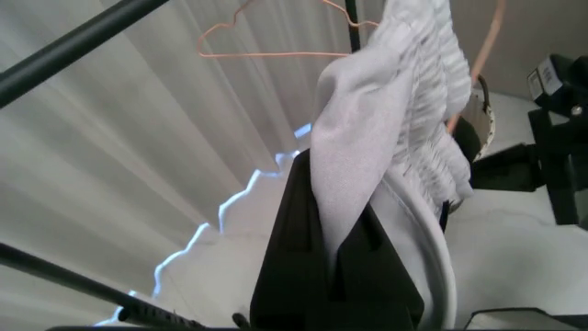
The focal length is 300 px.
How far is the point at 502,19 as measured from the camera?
127.2 centimetres

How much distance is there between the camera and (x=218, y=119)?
4.038 ft

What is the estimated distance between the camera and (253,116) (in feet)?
4.398

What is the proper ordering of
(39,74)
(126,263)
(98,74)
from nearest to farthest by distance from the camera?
(39,74) → (98,74) → (126,263)

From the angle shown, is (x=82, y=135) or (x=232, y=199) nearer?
(x=82, y=135)

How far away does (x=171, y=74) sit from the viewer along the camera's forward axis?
101.0cm

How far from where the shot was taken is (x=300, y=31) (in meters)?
1.307

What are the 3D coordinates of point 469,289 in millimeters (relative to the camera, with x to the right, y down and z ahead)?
(614, 425, 1035)

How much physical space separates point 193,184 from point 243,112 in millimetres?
382

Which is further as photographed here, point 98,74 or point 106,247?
point 106,247

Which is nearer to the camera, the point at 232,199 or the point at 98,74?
the point at 98,74

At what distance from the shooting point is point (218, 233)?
1458mm

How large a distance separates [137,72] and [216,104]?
1.045ft

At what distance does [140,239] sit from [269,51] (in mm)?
962

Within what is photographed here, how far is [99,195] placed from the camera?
41.25 inches

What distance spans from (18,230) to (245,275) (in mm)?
791

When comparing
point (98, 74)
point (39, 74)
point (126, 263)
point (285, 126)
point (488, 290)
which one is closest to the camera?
point (39, 74)

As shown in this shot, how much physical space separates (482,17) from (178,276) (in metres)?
1.806

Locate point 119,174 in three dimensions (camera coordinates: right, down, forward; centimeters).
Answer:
(-61.8, 2.5, 106.2)

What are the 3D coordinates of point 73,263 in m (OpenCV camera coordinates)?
(-0.802, 0.351, 1.081)

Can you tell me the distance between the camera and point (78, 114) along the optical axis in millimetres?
883

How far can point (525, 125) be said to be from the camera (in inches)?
52.64

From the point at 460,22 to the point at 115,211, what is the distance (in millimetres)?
1709
